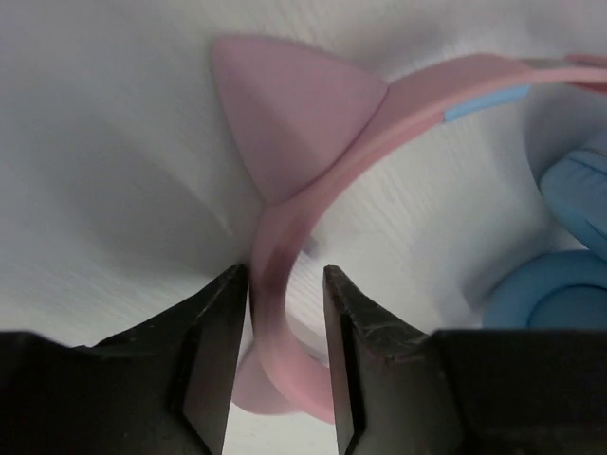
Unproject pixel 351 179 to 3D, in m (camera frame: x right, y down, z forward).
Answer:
(0.016, -0.015, 0.111)

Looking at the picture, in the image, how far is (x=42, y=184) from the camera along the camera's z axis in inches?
4.41

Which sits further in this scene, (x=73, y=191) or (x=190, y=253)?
(x=190, y=253)

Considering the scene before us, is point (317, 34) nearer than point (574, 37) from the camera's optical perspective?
Yes

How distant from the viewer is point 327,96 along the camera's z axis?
107 mm

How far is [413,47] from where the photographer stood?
4.75 inches

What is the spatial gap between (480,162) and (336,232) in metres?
0.067

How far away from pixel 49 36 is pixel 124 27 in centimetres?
1.8

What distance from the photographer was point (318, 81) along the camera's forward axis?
0.106 m

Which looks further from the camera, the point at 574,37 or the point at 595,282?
the point at 595,282

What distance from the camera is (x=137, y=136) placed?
11.2 centimetres

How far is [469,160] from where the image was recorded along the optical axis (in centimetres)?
15.3

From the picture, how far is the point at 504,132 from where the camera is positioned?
0.491ft

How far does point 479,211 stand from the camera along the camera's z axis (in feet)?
0.561

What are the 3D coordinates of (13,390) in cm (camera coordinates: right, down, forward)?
(-2.6, 1.5, 3.4)

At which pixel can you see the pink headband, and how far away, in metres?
[285, 237], 0.118 metres

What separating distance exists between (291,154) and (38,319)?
0.373ft

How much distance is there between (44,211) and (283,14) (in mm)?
95
